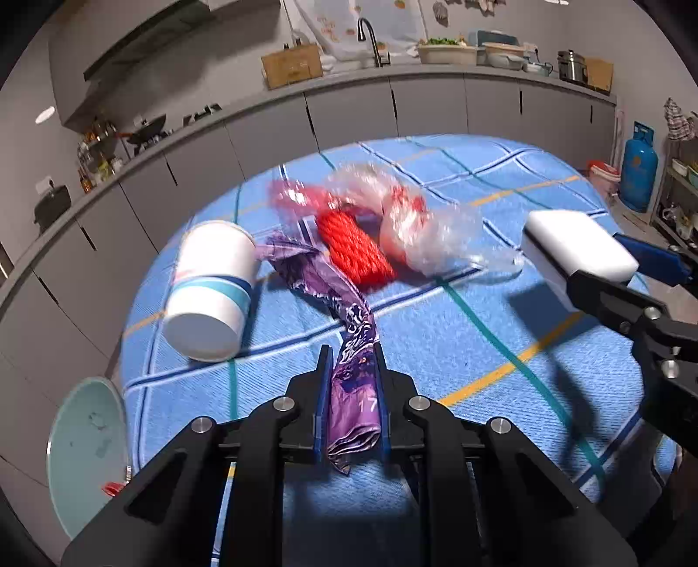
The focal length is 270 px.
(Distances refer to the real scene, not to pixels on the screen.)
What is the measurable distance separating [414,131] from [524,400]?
4.790 feet

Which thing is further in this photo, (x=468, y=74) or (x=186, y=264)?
(x=468, y=74)

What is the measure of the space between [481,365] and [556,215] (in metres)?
0.096

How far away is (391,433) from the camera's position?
0.067 metres

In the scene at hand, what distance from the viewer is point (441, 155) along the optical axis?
1.152 ft

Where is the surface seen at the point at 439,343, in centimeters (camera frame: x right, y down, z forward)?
(5.3, 3.3, 15.2)

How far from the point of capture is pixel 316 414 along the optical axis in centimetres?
7.4

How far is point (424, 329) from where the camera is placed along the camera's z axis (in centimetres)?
16.2

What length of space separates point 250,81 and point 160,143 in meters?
0.761

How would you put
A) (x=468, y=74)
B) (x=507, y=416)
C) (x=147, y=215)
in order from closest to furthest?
(x=507, y=416) < (x=468, y=74) < (x=147, y=215)

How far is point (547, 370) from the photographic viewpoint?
112 mm

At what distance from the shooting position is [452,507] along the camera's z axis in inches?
1.56

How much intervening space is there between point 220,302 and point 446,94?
1516mm

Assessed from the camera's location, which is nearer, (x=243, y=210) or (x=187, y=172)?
(x=243, y=210)

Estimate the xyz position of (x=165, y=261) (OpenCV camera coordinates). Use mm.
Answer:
(-239, -34, 290)

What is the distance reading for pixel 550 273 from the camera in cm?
10.9

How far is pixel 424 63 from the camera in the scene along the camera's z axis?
1120mm
